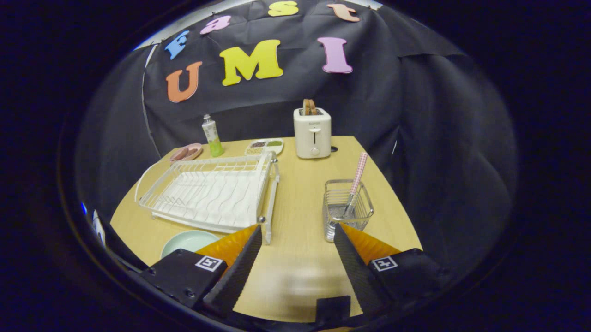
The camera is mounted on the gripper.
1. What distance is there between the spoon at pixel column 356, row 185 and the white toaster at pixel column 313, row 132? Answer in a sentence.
distance from the spoon at pixel column 356, row 185 to the white toaster at pixel column 313, row 132 is roughly 271mm
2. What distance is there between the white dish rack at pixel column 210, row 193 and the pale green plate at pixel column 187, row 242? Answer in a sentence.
distance from the white dish rack at pixel column 210, row 193 to the pale green plate at pixel column 187, row 242 is roughly 182mm
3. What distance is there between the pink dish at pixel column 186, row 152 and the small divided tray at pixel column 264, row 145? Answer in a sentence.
distance from the pink dish at pixel column 186, row 152 to the small divided tray at pixel column 264, row 145 is roughly 457mm
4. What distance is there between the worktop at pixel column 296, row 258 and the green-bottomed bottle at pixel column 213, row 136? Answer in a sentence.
distance from the worktop at pixel column 296, row 258 to the green-bottomed bottle at pixel column 213, row 136 is roughly 583mm
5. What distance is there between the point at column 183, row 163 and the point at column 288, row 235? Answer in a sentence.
distance from the point at column 183, row 163 to the point at column 288, row 235 is roughly 452mm
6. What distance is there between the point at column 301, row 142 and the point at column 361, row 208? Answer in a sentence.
distance from the point at column 301, row 142 to the point at column 361, row 208 is roughly 313mm
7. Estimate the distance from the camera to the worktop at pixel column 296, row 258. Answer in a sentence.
As far as I can tell, the worktop at pixel column 296, row 258 is 220mm from the camera.
